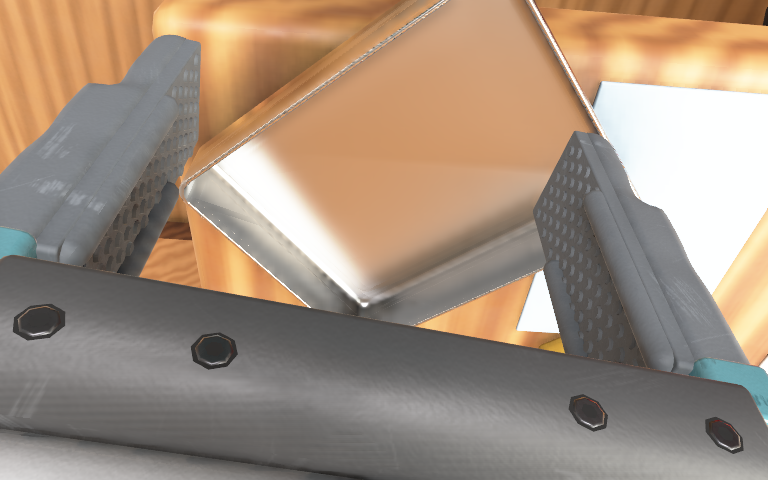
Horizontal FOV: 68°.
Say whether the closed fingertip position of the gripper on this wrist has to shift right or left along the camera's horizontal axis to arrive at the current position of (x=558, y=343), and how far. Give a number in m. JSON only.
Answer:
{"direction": "right", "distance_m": 0.145}

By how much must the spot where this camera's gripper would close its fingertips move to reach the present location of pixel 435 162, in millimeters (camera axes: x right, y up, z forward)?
(33, 21, 213)

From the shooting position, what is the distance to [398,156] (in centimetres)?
36.2

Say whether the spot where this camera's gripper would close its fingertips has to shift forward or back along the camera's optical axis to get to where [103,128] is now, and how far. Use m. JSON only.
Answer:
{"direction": "back", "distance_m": 0.050}

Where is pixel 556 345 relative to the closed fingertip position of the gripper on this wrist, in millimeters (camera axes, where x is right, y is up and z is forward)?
(143, -115, 322)

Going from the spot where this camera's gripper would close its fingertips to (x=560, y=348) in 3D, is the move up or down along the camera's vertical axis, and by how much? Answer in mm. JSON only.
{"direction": "down", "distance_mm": 117}

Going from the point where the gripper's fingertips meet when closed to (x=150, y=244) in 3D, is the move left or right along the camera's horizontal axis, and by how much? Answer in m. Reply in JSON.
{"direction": "left", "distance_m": 0.047}

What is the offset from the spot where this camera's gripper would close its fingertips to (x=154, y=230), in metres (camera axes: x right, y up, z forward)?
(-0.047, -0.026, -0.032)

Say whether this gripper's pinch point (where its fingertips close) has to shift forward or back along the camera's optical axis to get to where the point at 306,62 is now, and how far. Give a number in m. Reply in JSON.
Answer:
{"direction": "forward", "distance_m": 0.176}

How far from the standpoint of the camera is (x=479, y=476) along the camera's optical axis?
0.057 m

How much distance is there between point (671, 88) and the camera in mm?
330

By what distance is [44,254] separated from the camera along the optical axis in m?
0.079

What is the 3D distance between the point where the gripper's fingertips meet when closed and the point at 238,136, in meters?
0.188

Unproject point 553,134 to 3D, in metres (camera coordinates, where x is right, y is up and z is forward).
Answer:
(0.103, 0.064, 0.348)

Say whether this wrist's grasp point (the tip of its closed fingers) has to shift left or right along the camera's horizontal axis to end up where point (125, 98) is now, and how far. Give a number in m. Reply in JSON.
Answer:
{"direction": "left", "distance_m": 0.049}

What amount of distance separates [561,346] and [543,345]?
0.054 feet

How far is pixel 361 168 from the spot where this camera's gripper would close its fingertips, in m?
0.219

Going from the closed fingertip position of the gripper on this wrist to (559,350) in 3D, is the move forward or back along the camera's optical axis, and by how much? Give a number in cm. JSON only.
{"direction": "forward", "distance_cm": 31.7}
